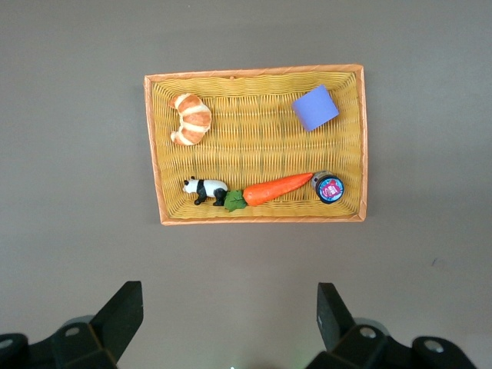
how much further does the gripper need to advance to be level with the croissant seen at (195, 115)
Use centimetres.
40.9
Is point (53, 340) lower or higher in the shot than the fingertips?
lower
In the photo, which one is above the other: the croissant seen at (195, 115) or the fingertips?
the croissant seen at (195, 115)
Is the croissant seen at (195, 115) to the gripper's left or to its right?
left
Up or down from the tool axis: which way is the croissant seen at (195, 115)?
up
